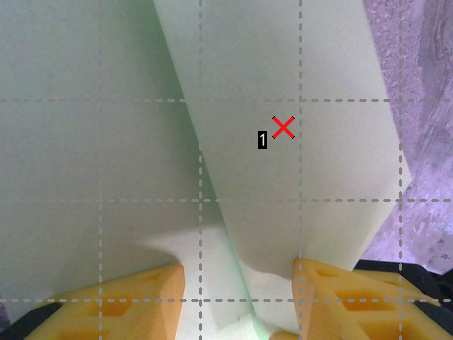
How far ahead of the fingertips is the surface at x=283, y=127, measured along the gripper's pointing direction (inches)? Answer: around 0.6 in
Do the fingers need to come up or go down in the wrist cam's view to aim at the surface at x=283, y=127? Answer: up
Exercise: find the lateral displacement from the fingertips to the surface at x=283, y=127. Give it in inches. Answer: right 0.6 in
